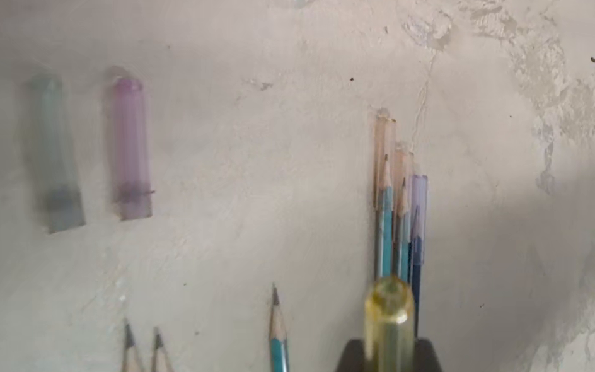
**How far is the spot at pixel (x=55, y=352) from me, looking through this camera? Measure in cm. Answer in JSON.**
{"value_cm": 16.8}

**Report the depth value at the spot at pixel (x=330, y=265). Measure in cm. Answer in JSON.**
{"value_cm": 21.6}

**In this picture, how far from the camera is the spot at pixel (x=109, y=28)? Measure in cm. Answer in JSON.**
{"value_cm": 16.8}

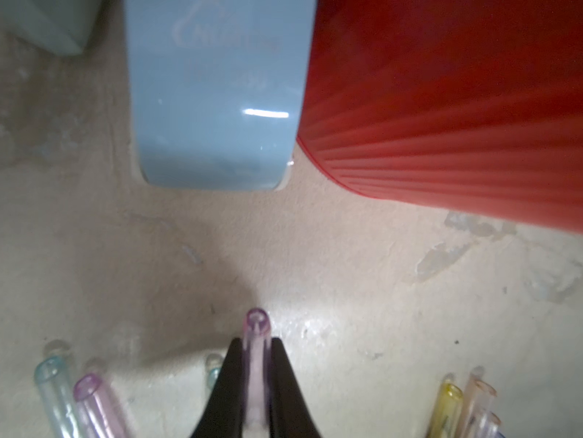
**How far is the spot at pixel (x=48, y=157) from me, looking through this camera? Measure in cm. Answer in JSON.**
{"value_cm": 6.9}

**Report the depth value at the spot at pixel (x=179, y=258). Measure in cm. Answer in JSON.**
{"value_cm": 8.8}

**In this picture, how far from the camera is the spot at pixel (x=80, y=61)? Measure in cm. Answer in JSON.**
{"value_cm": 6.8}

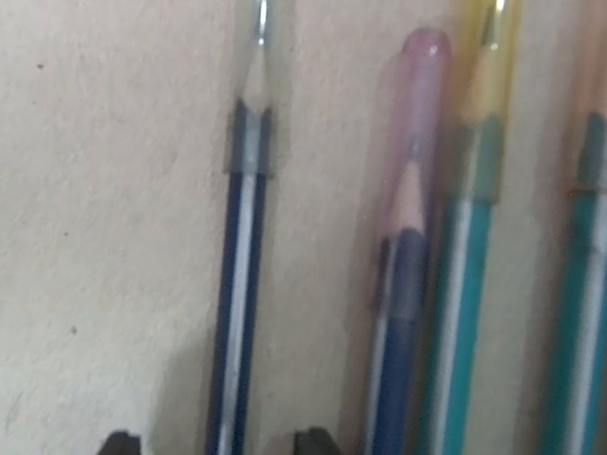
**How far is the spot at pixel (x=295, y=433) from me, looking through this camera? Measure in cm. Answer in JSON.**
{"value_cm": 10.1}

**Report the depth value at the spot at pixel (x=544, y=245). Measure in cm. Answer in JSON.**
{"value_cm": 10.2}

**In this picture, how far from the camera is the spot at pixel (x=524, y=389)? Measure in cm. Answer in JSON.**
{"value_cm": 10.2}

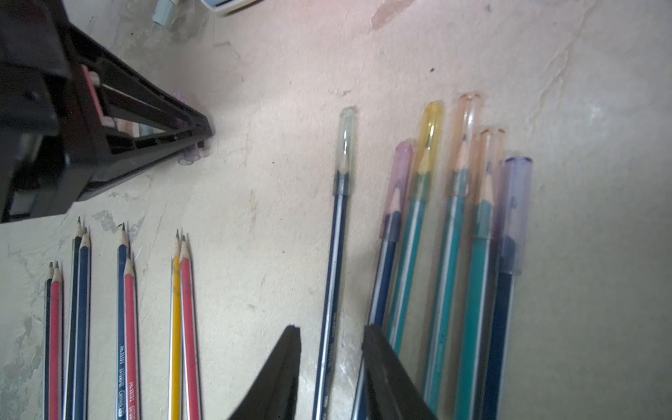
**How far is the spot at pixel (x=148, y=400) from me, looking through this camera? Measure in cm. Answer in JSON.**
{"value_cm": 16.3}

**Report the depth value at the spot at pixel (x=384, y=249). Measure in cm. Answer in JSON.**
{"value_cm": 11.7}

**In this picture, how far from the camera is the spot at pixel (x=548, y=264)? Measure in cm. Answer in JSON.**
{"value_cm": 10.0}

